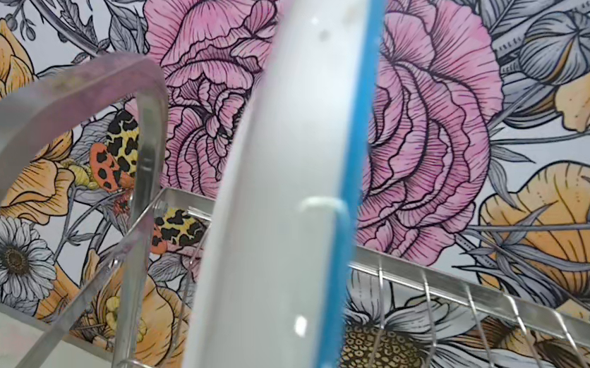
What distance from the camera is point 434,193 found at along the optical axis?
0.46 m

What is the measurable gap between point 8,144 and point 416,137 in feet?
1.25

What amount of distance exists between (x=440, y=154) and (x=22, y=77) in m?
0.43

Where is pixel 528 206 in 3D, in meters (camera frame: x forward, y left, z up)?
(0.452, -0.190, -0.020)

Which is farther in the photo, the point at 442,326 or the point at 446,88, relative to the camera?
the point at 442,326

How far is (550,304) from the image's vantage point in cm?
47.6

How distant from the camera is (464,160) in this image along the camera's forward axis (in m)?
0.45

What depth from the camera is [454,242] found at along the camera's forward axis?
0.47 metres

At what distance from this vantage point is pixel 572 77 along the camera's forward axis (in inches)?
16.44

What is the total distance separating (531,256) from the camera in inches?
18.33

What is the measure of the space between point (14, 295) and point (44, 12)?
0.36 metres

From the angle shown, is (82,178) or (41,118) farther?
(82,178)

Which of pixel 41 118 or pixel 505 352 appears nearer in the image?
pixel 41 118

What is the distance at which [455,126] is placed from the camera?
44.0 centimetres

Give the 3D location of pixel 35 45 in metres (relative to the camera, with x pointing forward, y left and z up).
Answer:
(0.464, 0.276, 0.138)

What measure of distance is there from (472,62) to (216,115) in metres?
0.22

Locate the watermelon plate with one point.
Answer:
(265, 273)

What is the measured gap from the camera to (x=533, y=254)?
18.29 inches
